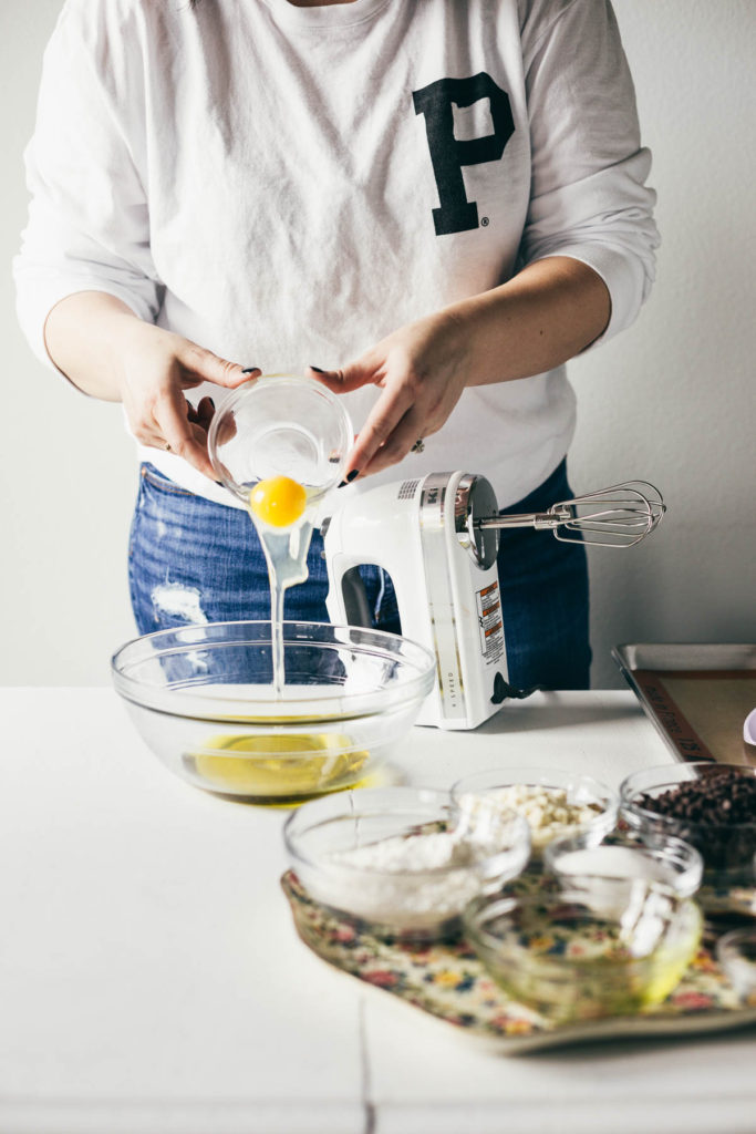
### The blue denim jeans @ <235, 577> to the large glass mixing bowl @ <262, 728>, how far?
About 41.4 centimeters

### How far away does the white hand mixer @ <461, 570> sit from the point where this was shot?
About 117.2 centimeters

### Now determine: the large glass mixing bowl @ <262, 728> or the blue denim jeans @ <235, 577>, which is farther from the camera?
The blue denim jeans

